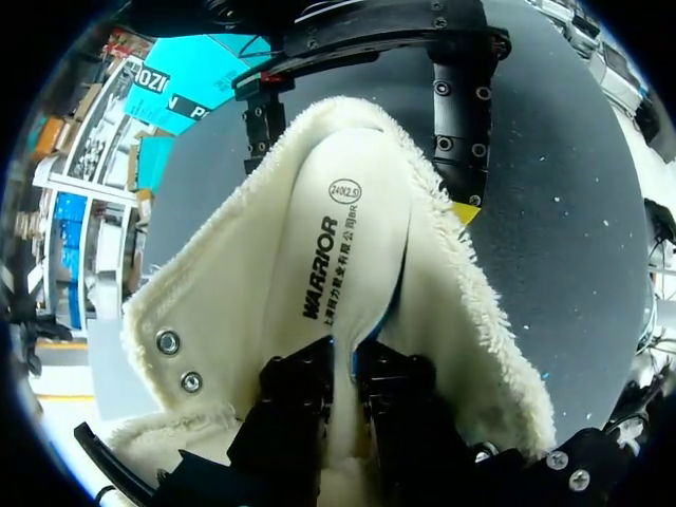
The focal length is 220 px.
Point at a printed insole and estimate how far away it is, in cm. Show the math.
Position in the image: (345, 227)
Endpoints: (274, 274), (388, 302)
Apparent span = √((388 − 274)² + (302 − 274)²) = 117 px
Real span ≈ 5.1 cm
Distance from the camera = focal length × real span ÷ apparent span = 220 × 5.1 ÷ 117 = 9.6 cm
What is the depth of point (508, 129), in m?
0.089
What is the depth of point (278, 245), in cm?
9.5
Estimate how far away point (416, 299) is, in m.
0.082
